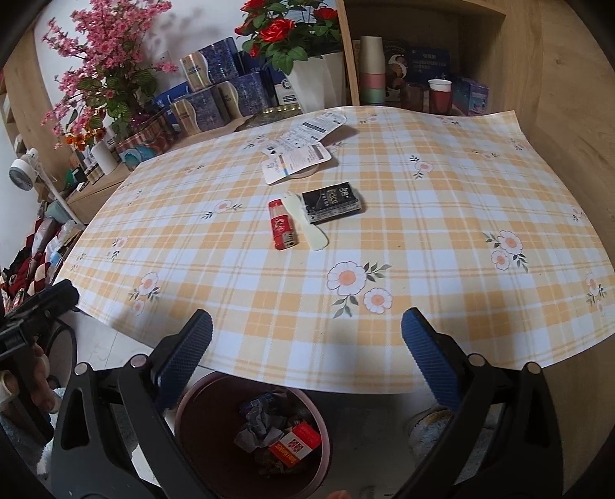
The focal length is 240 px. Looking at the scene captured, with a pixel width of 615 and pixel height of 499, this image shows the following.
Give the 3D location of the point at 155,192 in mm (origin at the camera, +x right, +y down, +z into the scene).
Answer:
(-351, -123, 455)

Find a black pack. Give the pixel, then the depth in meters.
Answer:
(333, 202), 0.282 meters

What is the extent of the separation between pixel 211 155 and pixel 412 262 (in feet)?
1.643

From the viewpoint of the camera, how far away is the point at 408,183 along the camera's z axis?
12.08 inches

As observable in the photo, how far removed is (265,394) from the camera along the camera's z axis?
0.427 meters

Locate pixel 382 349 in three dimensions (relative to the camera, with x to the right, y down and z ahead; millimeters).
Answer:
(62, 86, 178)

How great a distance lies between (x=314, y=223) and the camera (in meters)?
0.288

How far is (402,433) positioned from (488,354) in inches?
20.52

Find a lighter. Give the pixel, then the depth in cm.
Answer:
(281, 225), 28.1 cm

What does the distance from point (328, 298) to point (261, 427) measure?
0.334m

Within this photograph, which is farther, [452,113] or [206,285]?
[452,113]

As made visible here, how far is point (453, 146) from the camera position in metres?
0.362

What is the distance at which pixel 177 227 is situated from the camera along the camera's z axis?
343mm

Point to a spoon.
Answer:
[309, 227]

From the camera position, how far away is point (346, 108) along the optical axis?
1.675ft

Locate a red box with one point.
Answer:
(295, 443)

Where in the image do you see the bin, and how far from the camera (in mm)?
(200,415), 317 mm

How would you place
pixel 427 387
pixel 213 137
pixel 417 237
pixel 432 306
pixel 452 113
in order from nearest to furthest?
pixel 427 387, pixel 432 306, pixel 417 237, pixel 452 113, pixel 213 137

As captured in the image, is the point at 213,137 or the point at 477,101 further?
the point at 213,137

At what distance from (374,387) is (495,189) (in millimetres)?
326

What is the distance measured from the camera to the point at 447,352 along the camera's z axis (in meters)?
0.069

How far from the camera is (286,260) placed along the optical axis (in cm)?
25.8

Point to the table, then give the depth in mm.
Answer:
(442, 215), 258 mm
